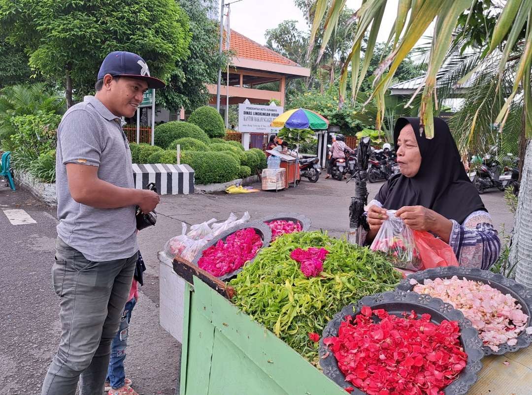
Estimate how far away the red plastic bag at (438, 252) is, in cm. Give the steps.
Edge pixels: (412, 230), (458, 265)
Real span ≈ 29.2 cm
Span in pixels = √((458 − 412)² + (265 − 230)²) = 58 px
Focal length ≈ 420 px
Distance from the camera = focal length × real span ÷ span in pixels = 420 × 29.2 ÷ 58 = 211.4 cm
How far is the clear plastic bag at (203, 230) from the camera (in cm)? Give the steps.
Edge pixels: (188, 231), (216, 221)
Real span ≈ 21.8 cm
Span in pixels = √((216 − 188)² + (231 − 221)²) = 30 px
Distance from the camera = focal length × real span ÷ span in pixels = 420 × 21.8 ÷ 30 = 305.2 cm
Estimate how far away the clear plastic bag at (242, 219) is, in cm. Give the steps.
Edge pixels: (236, 225), (248, 212)
Real span ≈ 13.5 cm
Span in pixels = √((248 − 236)² + (225 − 212)²) = 18 px
Distance from the camera = focal length × real span ÷ span in pixels = 420 × 13.5 ÷ 18 = 315.0 cm
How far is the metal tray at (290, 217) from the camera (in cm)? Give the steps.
Edge pixels: (258, 219), (312, 224)
Real span ≈ 36.7 cm
Span in pixels = √((312 − 258)² + (224 − 219)²) = 54 px
Distance from the camera = focal length × real span ÷ span in pixels = 420 × 36.7 ÷ 54 = 285.4 cm
